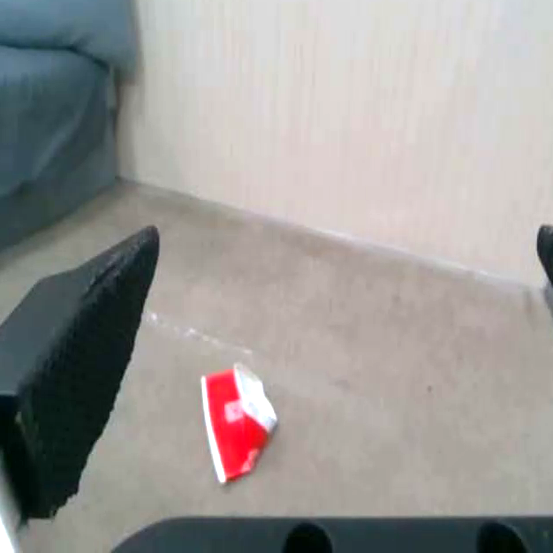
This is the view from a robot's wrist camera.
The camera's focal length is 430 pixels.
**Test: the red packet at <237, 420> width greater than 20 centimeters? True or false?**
False.

